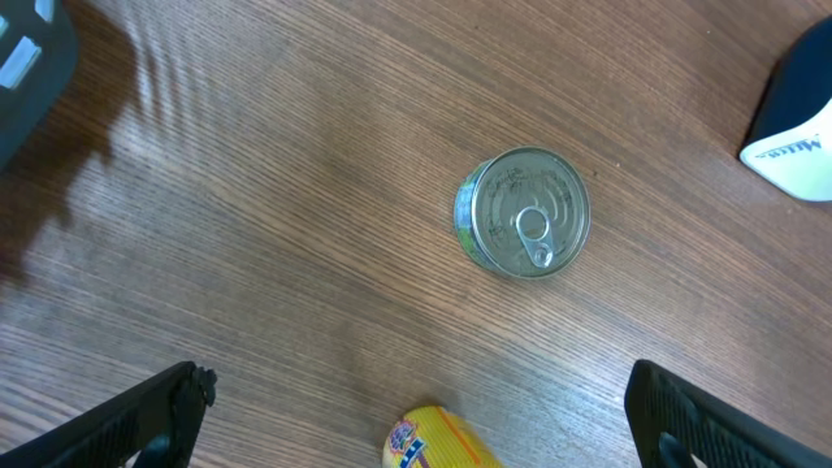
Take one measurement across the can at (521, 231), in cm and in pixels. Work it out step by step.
True span ≈ 7.4 cm
Endpoints: (521, 147), (521, 277)
Apparent span = 277 − 147 = 130 px
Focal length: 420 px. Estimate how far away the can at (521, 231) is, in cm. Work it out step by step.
Distance = focal length × true span ÷ apparent span = 420 × 7.4 ÷ 130 = 23.9 cm
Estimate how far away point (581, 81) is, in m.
0.288
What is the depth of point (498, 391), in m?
0.269
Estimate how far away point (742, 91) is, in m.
0.324
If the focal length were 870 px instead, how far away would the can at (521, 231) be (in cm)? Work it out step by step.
Distance = focal length × true span ÷ apparent span = 870 × 7.4 ÷ 130 = 49.5 cm
